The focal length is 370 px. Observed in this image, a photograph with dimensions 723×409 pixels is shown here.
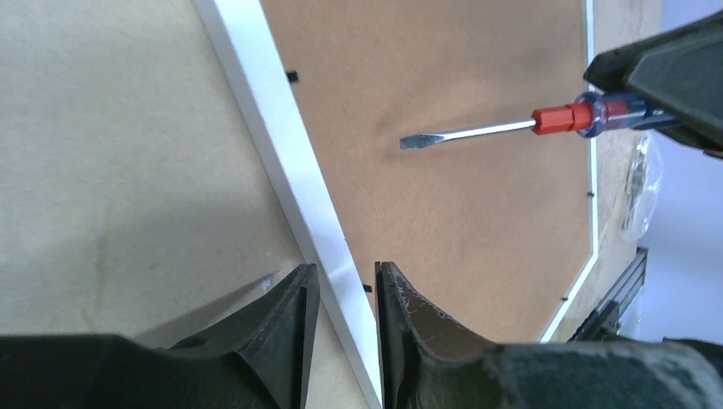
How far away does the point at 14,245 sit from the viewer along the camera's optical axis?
0.324ft

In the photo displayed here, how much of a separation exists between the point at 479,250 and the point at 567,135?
0.568ft

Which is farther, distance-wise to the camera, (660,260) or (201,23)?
(660,260)

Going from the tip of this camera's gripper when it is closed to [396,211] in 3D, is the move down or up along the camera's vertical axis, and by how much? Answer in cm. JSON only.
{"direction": "up", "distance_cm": 2.3}

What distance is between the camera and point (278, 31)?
0.437ft

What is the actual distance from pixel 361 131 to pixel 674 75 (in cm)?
12.7

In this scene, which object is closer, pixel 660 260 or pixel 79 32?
pixel 79 32

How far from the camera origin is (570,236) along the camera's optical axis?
0.396 meters

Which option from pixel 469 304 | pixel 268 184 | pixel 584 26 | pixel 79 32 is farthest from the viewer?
pixel 584 26

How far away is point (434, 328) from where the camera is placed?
0.272ft

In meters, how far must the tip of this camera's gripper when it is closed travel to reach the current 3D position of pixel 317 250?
0.018

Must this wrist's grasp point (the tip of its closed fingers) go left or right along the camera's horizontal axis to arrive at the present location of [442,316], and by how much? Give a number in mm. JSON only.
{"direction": "right", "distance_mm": 27}

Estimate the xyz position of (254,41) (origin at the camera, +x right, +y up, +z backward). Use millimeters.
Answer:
(-39, 57, -125)

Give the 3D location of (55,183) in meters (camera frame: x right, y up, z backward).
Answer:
(-0.088, 0.007, -0.103)

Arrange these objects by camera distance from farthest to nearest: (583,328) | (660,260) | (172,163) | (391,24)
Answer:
(660,260) > (583,328) > (391,24) > (172,163)

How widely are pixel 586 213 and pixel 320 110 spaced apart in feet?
1.281

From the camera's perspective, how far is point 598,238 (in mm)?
473

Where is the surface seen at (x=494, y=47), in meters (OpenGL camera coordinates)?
(0.084, 0.105, -0.238)

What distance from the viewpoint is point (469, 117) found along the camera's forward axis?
0.228 meters

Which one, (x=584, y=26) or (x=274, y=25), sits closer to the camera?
(x=274, y=25)

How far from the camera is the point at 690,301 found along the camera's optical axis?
649 millimetres

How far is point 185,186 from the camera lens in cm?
12.6

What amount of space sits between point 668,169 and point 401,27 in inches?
25.95

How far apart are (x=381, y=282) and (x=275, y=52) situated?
9.0cm

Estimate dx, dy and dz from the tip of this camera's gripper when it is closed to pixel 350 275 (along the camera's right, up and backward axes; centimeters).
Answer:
(0.0, -0.7, -2.4)

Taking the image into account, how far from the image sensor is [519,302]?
322mm

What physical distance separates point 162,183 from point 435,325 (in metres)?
0.098
